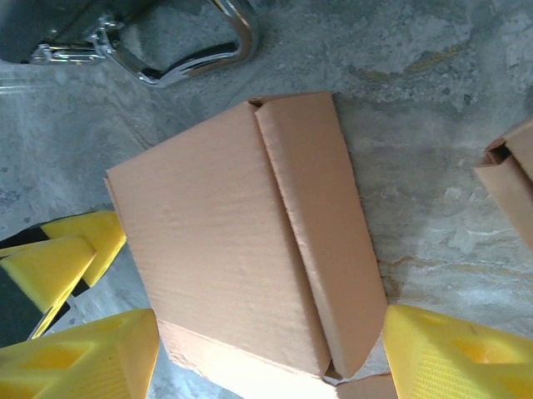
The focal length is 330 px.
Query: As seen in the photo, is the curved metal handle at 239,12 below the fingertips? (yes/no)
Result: No
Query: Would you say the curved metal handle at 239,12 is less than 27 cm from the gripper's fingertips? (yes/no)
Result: Yes
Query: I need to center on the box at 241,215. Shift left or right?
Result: left
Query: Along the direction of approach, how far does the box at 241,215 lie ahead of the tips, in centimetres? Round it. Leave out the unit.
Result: 4
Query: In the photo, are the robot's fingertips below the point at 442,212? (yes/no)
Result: Yes
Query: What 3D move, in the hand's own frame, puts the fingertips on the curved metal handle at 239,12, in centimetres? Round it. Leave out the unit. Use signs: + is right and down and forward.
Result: -1, -8, 7
